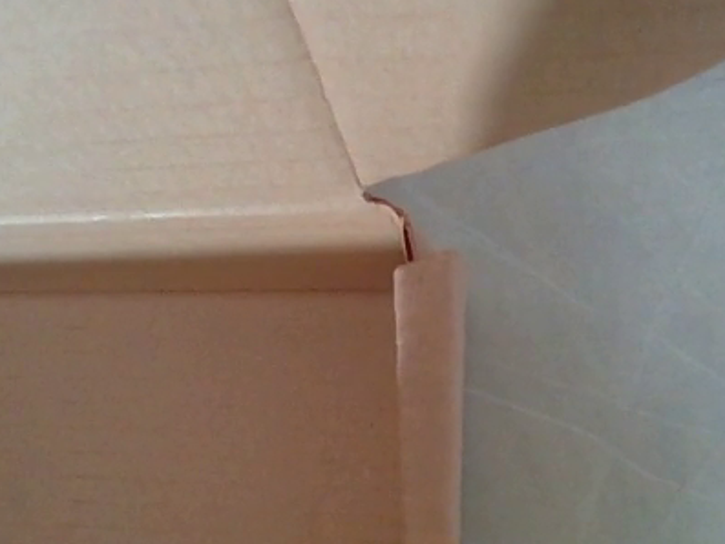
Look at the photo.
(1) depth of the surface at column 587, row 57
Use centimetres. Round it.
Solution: The camera is 10 centimetres from the surface at column 587, row 57.
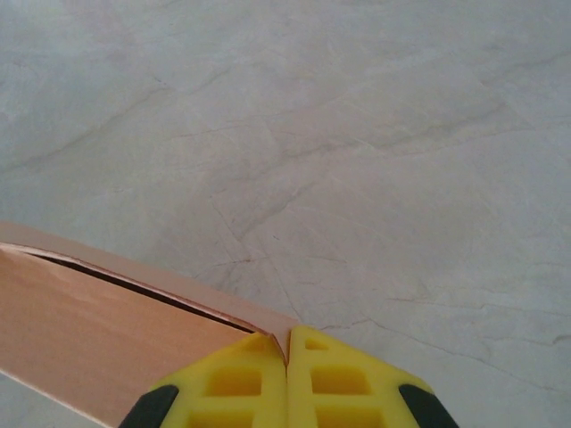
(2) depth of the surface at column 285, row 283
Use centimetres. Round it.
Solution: The camera is 22 centimetres from the surface at column 285, row 283.
